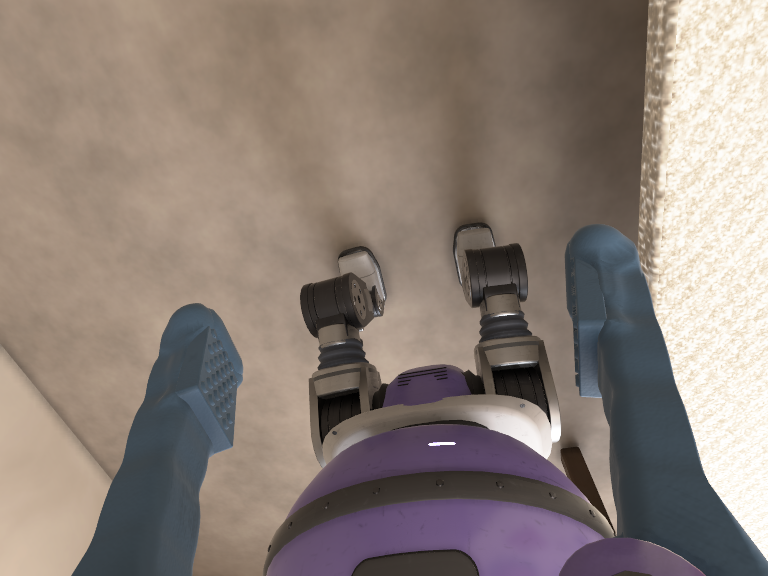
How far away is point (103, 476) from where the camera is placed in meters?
1.800

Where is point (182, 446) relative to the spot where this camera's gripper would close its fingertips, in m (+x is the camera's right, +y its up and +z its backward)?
(-0.046, -0.029, 0.038)

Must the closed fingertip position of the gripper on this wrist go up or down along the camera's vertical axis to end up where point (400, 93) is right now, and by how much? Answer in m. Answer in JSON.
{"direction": "up", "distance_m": 0.471}

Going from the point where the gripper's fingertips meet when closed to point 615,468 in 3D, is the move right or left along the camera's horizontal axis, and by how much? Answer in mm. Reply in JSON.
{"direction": "right", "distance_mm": 35}

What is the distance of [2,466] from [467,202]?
1.670 metres

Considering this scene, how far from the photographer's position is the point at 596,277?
104 mm

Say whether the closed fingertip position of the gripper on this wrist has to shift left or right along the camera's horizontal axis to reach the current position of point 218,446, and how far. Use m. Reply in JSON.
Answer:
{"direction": "left", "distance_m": 0.044}

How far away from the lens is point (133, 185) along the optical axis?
120.5cm

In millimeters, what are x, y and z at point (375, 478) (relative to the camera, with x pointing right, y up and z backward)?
(-9, -206, -482)

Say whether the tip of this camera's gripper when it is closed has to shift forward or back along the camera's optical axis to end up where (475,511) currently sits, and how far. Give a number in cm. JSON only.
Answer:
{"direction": "forward", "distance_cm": 29.4}

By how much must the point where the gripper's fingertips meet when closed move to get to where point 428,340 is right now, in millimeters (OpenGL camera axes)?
(141, -163, -1294)

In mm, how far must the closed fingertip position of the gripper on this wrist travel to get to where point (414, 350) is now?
1335

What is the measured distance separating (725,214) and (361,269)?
0.893m

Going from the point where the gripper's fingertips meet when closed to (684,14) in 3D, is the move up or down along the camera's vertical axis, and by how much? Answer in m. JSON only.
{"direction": "up", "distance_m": 0.231}

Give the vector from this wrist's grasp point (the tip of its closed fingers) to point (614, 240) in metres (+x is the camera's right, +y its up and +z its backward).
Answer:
(0.055, 0.017, 0.026)

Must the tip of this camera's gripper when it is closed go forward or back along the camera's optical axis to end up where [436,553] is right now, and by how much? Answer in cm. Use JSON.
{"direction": "forward", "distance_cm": 26.4}

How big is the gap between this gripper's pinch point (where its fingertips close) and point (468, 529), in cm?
36.4

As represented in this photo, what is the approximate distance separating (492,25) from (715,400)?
861 mm

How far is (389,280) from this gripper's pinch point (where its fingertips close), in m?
1.190

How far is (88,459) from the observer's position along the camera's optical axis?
1747 millimetres
